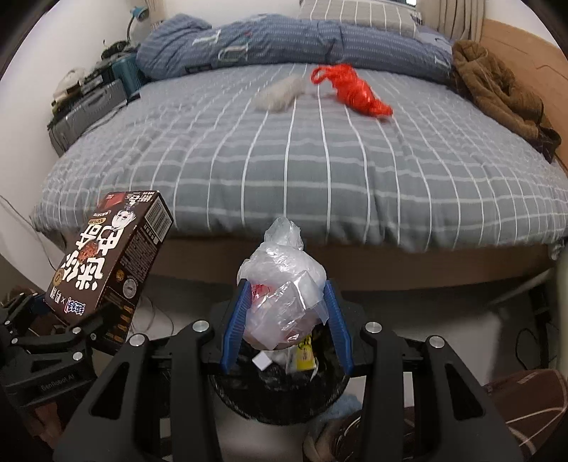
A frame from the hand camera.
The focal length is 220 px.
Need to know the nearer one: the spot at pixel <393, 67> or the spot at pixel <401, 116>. The spot at pixel <401, 116> is the nearer one.
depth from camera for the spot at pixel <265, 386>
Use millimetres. The depth is 484 millimetres.
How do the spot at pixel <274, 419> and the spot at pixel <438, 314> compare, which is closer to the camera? The spot at pixel <274, 419>, by the look of it.
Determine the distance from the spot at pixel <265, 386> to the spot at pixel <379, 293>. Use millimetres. Close to 458 millimetres.
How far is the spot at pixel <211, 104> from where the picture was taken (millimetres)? It's about 424 millimetres away.
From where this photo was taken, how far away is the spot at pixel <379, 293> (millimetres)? The spot at pixel <379, 293> sits about 661 millimetres away.
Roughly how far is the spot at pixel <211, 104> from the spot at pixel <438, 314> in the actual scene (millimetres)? Straight line: 922 millimetres.
